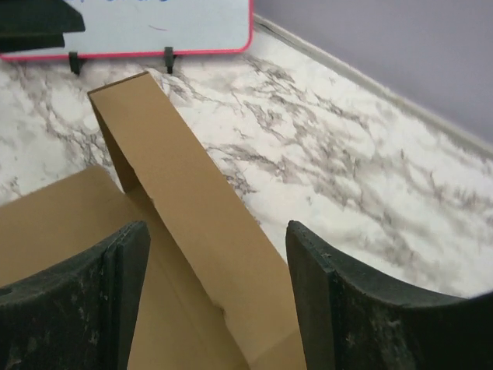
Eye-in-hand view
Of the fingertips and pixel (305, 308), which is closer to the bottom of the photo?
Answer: pixel (305, 308)
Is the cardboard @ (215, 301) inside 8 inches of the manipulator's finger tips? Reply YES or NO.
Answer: YES
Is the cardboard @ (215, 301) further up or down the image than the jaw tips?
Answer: down
